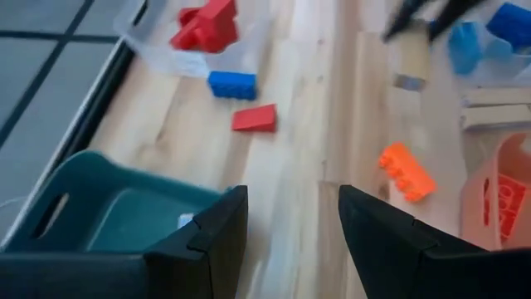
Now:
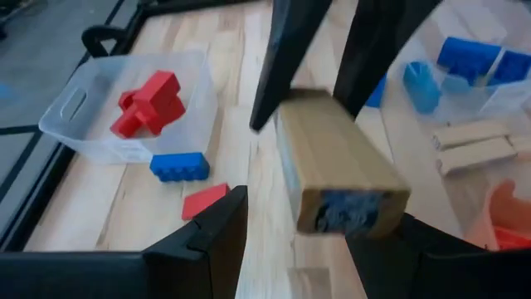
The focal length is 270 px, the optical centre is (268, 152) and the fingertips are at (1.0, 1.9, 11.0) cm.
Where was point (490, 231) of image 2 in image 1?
[494, 175]
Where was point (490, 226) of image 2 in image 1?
[495, 171]
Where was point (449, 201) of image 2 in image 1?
[462, 151]
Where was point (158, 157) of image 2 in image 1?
[215, 73]
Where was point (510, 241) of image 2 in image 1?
[509, 185]
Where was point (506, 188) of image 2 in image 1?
[516, 140]
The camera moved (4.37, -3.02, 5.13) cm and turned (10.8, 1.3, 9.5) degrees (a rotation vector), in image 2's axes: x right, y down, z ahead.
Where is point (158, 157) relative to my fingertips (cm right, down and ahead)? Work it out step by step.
Same point in image 1: (215, 73)
Lens distortion: small
Corrected for the turn = (215, 73) rotated by (-10.8, -1.3, -9.5) degrees = (203, 135)
Shift in x = 203 - 158 = 45 px
Pixels from centre = 203 - 268 = -65 px
Depth = (focal length * move right - pixels from centre * move ahead) / shift = (270 * 4.37 - (-65) * 5.13) / 45 = (1179.9 - (-333.45)) / 45 = 1513.35 / 45 = 33.6 cm
Right of the camera = (x - centre x) * depth / focal length = (158 - 268) * 33.6 / 270 = -13.7 cm
Down from the camera = (y - centre y) * depth / focal length = (157 - 152) * 33.6 / 270 = 0.6 cm
From the fingertips = (right, down, depth) - fingertips = (-13.7, 0.6, 33.6) - (1.0, 1.9, 11.0) = (-14.7, -1.3, 22.6) cm
Is that point where the fingertips would close? no
